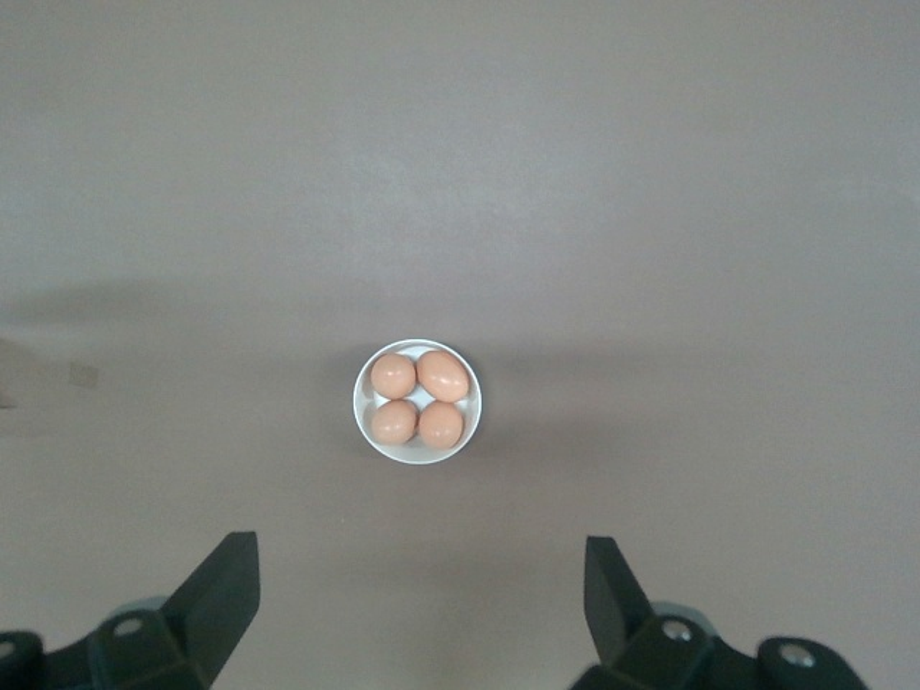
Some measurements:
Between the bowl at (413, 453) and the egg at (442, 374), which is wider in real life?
bowl
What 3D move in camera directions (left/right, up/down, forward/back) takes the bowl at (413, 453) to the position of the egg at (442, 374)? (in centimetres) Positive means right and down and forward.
[+2.8, -7.7, -2.0]
